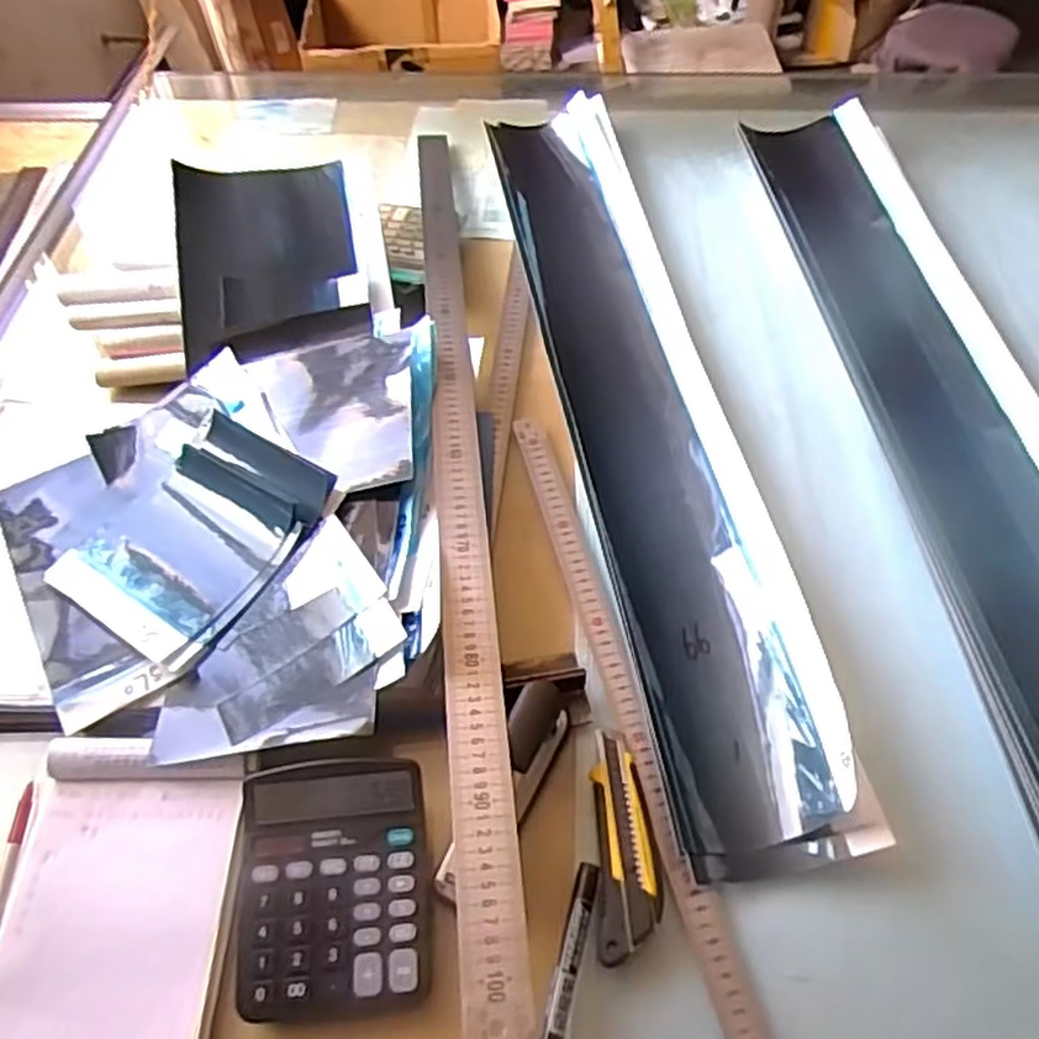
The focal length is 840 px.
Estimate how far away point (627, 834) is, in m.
0.54
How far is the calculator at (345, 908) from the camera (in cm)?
52.6
